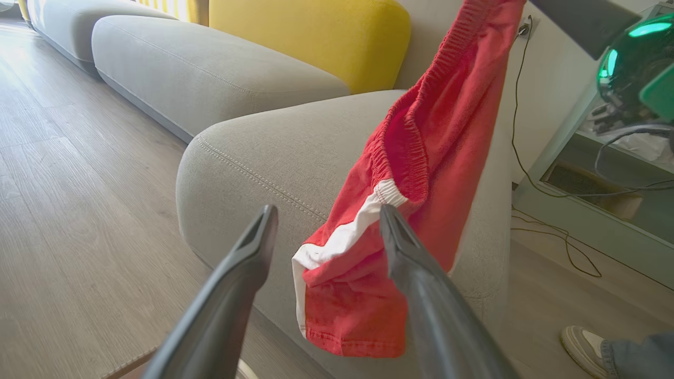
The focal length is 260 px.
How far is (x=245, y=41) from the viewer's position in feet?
3.832

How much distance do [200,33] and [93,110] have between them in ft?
1.939

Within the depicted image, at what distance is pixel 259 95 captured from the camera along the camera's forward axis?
745 mm

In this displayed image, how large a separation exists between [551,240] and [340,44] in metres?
1.273

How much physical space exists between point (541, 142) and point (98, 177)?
1.875 meters

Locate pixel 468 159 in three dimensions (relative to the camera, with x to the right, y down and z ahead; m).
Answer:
(0.086, -0.015, 0.165)

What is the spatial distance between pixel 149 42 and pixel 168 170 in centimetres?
49.7

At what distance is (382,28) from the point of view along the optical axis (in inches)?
41.59

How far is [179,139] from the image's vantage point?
1.069 m

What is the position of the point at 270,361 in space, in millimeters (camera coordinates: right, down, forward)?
(-122, 344, 485)

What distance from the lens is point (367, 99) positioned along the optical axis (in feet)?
2.533

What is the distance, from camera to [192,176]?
1.466 feet

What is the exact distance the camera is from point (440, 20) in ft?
3.748

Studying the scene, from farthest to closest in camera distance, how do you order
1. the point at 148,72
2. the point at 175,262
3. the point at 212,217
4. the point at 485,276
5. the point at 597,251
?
1. the point at 597,251
2. the point at 148,72
3. the point at 175,262
4. the point at 212,217
5. the point at 485,276

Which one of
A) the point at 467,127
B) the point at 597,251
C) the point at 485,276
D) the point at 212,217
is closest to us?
the point at 467,127

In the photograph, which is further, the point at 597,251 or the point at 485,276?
the point at 597,251

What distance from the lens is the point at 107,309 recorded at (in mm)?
487

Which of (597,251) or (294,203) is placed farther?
(597,251)

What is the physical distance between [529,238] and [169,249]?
4.388 ft

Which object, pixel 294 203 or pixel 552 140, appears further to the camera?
pixel 552 140

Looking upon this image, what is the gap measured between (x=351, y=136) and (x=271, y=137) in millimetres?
149

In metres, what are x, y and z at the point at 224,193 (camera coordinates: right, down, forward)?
(-0.175, 0.019, 0.410)

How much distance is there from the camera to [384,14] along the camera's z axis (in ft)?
3.408
